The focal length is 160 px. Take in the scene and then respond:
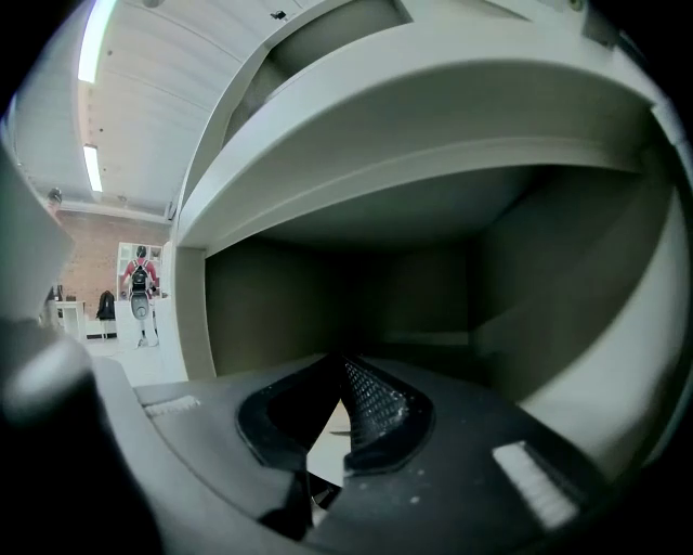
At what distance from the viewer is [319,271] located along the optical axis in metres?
0.303

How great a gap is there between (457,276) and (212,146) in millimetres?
484

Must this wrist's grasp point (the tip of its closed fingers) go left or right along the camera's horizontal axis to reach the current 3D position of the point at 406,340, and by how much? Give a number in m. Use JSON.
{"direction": "right", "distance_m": 0.167}

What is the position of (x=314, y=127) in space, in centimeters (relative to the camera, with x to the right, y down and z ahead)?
(-0.7, -3.2, 2.8)

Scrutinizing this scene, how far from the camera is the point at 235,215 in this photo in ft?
0.220

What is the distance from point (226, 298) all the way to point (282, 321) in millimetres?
86

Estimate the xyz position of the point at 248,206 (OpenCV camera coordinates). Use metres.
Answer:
(-0.041, -0.028, 0.061)

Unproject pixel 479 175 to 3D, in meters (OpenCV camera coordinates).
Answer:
(0.089, -0.065, 0.081)

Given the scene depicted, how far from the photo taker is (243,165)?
0.038 meters

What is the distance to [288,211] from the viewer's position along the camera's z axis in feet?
0.215

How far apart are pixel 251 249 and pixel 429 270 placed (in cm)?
37.2

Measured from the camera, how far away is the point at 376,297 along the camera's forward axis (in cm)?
43.3

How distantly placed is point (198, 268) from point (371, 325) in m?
0.409

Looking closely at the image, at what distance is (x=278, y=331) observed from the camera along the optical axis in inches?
8.01

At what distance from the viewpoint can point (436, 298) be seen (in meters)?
0.367

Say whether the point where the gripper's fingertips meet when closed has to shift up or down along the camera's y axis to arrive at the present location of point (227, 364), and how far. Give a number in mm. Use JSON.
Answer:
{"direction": "down", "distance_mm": 38}

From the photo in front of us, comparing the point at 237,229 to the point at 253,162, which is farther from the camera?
the point at 237,229

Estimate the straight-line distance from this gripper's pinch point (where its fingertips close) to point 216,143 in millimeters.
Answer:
228

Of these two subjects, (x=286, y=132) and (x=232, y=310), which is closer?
(x=286, y=132)

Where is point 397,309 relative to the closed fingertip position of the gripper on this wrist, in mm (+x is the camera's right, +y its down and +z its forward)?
(144, 42, 302)

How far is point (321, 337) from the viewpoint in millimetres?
291

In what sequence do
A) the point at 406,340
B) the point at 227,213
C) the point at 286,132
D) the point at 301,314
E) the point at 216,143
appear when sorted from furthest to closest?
the point at 406,340 > the point at 301,314 > the point at 216,143 > the point at 227,213 > the point at 286,132

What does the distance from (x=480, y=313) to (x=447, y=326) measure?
4.55 inches

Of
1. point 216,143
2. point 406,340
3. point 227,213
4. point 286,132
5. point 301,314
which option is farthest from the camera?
point 406,340

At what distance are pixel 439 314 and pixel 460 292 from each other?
76mm

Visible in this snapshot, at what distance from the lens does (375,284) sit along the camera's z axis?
0.434m

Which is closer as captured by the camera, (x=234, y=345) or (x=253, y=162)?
(x=253, y=162)
